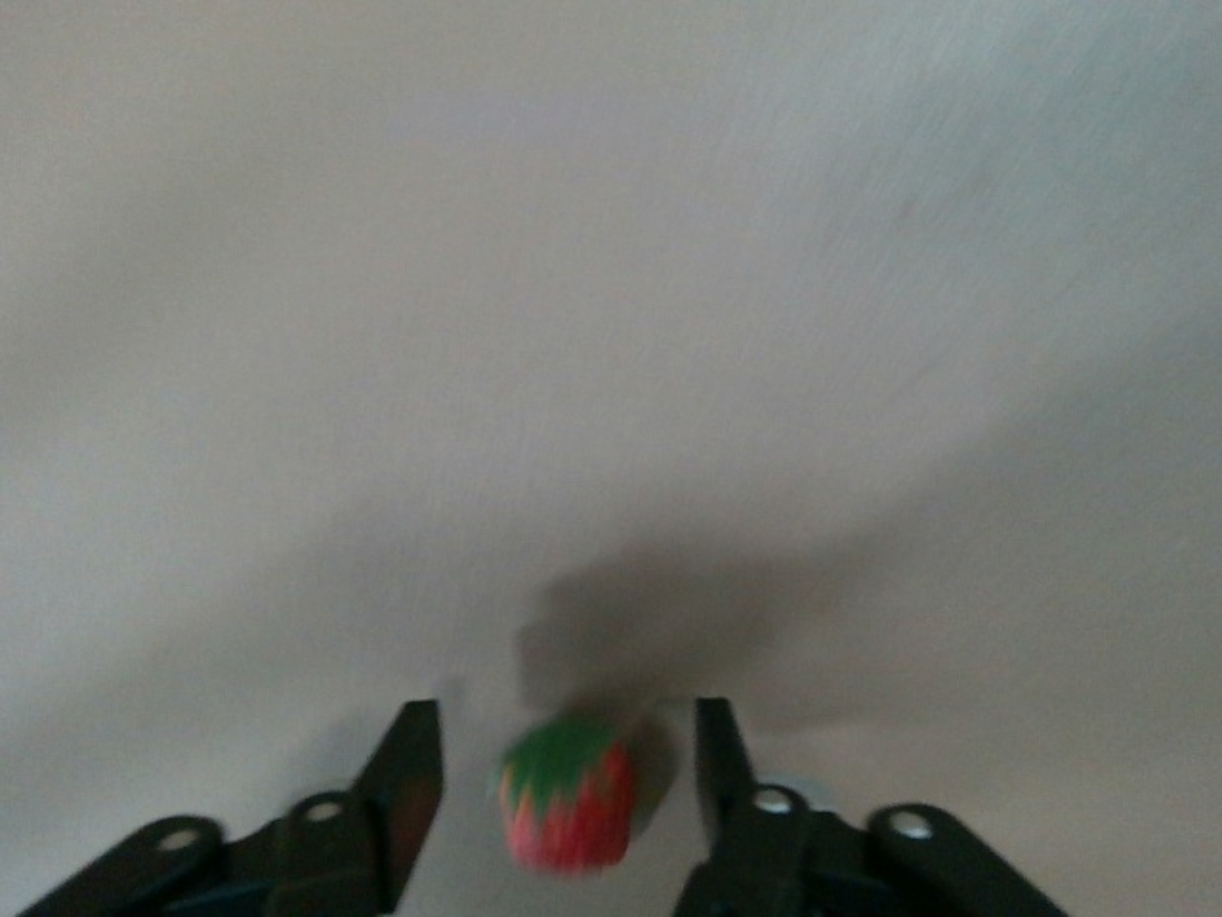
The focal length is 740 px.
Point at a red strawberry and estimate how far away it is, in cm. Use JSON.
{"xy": [566, 774], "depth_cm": 15.2}
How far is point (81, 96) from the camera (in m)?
0.18
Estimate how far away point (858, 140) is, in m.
0.15
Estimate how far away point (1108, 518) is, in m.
0.15
